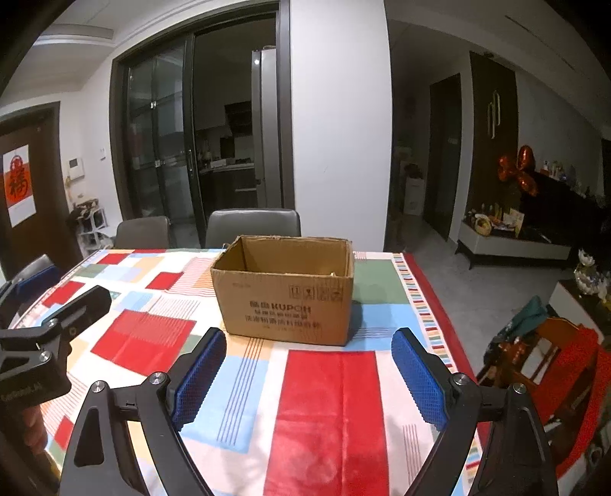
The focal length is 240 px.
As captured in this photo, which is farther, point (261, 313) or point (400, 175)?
point (400, 175)

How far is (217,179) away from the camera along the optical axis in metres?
3.24

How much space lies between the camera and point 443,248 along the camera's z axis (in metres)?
2.35

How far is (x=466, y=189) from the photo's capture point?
2.01 metres

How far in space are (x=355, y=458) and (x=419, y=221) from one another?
337.6 cm

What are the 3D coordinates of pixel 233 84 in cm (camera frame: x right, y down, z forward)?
(-112.8, -267.2, 263.3)

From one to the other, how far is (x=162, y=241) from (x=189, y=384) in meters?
0.95

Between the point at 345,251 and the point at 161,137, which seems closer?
the point at 345,251

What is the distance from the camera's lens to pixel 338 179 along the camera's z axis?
4.446ft

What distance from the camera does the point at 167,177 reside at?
1511mm

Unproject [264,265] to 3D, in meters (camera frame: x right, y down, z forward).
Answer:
(-0.096, 0.006, 0.507)

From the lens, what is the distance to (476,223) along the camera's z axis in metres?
1.80

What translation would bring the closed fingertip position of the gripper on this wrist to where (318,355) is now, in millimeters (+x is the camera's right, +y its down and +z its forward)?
(16, 126, 264)

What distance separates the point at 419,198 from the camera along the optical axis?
124.61 inches

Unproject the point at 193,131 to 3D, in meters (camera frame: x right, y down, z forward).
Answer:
(-0.817, -0.930, 1.323)

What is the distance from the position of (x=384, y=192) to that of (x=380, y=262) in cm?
85.4

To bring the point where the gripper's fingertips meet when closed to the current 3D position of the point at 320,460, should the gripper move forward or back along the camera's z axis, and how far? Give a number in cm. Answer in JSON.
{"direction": "forward", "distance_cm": 9.7}

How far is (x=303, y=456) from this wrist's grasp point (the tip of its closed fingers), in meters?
0.24

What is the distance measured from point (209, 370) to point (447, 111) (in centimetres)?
328.9

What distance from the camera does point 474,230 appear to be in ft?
6.08

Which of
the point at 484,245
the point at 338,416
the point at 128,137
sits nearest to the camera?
the point at 338,416

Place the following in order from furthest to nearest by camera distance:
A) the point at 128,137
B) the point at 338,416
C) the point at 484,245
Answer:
the point at 484,245 → the point at 128,137 → the point at 338,416

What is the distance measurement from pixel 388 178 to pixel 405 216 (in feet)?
7.27

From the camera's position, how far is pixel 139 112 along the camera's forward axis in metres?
1.23

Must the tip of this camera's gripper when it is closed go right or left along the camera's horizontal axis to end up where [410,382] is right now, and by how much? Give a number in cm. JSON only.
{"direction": "right", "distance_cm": 4.4}

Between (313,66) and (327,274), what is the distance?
1.27 meters
